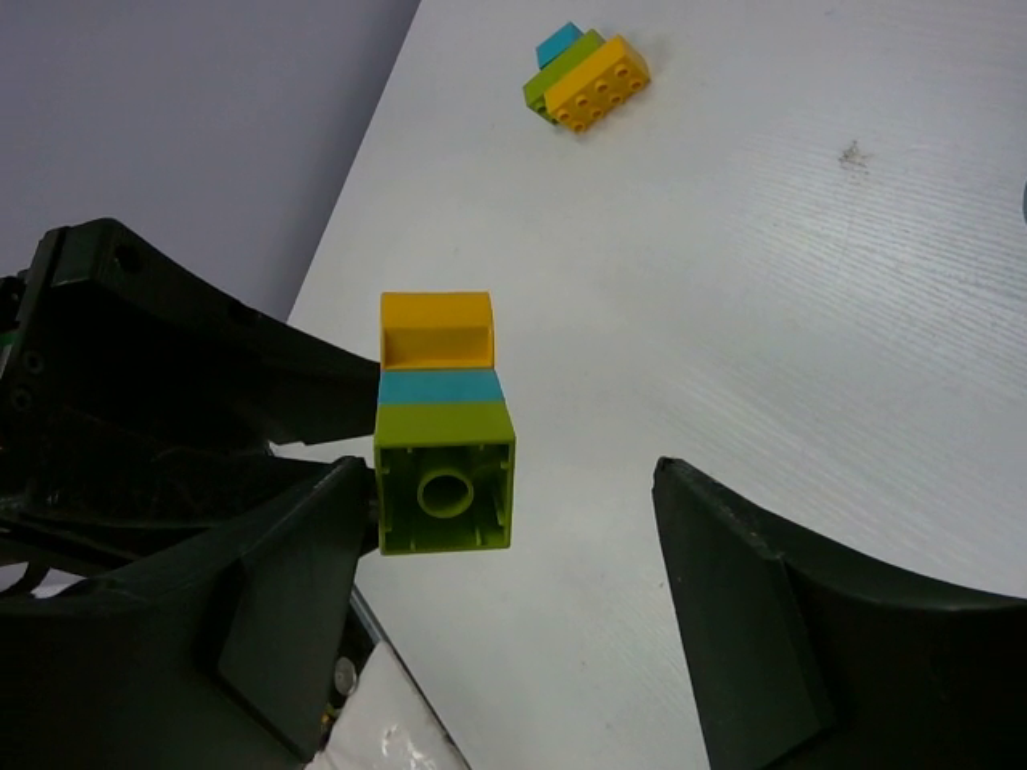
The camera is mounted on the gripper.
### From where this photo was taken, how far away is the small cyan-blue plastic toy brick @ 434,385? Measure in centimeters. Answer in a sentence.
The depth at the small cyan-blue plastic toy brick @ 434,385 is 16.6 centimetres.

### How much does the yellow brick @ 604,81 measure along its longest side? Measure in centimeters. Answer in a sentence.
The estimate for the length of the yellow brick @ 604,81 is 6.4 centimetres.

### Does the yellow brick @ 604,81 measure less than 1 centimetre from side to side?
nope

### How wide does the green brick @ 443,456 measure? Measure in centimeters. Tell me briefly.
The green brick @ 443,456 has a width of 3.1 centimetres.

